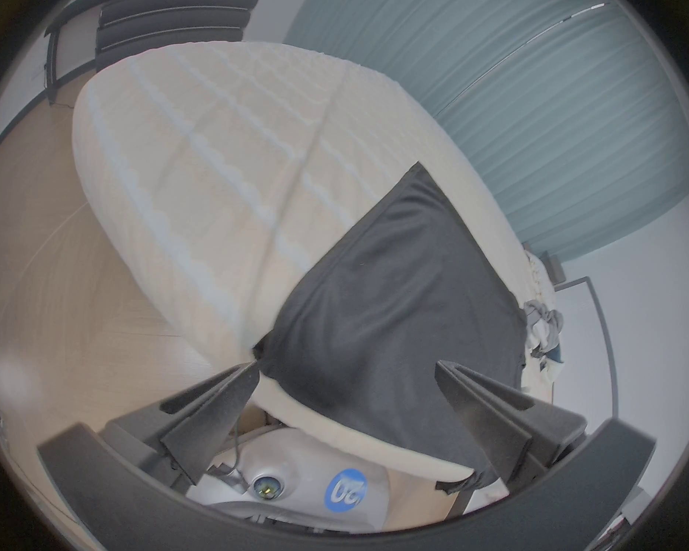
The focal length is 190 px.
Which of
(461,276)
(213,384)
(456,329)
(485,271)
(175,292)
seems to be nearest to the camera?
(213,384)

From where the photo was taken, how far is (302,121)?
0.722ft

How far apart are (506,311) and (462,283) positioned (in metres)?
0.253

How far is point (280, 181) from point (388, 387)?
0.224 m

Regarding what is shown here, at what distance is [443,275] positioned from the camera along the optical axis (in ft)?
0.881

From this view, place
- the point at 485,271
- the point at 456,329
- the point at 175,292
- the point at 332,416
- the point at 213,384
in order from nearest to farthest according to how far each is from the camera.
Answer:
1. the point at 213,384
2. the point at 175,292
3. the point at 332,416
4. the point at 456,329
5. the point at 485,271

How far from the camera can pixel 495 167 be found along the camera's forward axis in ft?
3.702

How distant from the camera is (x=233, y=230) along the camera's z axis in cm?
13.6

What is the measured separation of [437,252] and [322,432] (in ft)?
0.907

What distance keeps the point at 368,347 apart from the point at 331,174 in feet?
0.639

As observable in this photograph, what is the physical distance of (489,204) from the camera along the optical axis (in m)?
0.770

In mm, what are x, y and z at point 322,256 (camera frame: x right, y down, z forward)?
(-20, -18, 173)

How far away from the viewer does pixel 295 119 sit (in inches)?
8.43

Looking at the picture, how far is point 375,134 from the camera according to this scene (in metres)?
0.322

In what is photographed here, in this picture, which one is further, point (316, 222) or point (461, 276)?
point (461, 276)

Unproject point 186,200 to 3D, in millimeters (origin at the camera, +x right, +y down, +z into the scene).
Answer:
(-125, -58, 120)

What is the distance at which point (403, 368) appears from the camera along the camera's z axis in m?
0.177

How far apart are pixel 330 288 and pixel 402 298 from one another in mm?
86

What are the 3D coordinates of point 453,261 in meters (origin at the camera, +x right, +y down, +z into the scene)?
(0.186, -0.023, 0.301)

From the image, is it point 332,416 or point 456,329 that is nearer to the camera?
point 332,416

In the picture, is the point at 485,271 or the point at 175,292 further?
the point at 485,271

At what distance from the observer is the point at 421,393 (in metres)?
0.180

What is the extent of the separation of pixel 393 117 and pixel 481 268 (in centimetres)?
46.7
